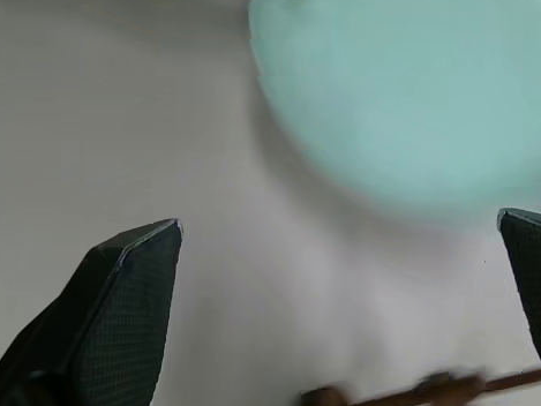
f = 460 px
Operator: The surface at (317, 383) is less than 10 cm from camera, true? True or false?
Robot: False.
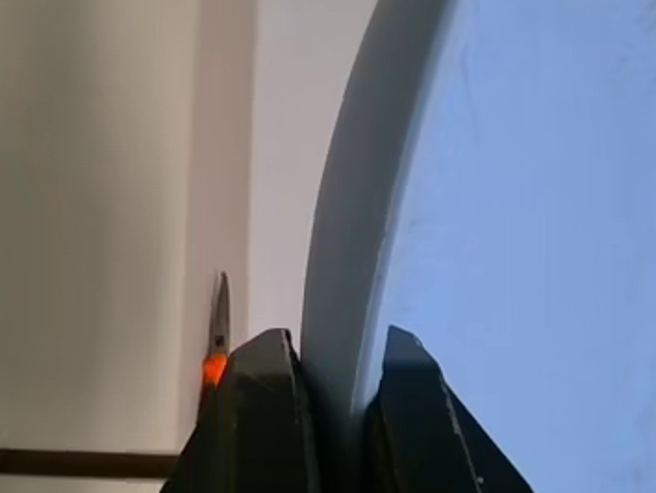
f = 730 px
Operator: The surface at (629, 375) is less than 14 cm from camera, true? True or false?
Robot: False.
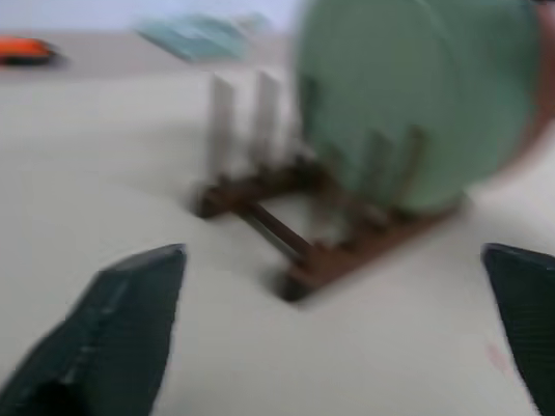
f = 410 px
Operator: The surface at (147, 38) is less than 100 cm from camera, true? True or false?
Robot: True.
